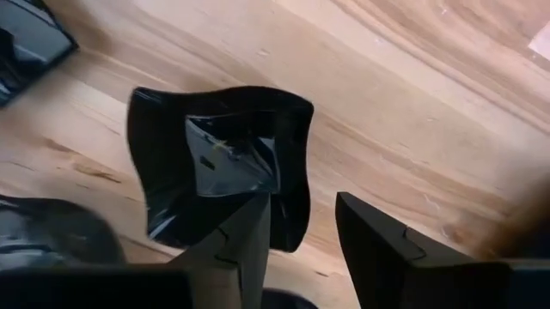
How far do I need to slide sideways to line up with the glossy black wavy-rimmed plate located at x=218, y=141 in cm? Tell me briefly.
From here, 4 cm left.
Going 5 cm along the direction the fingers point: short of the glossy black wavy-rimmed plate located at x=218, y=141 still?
No
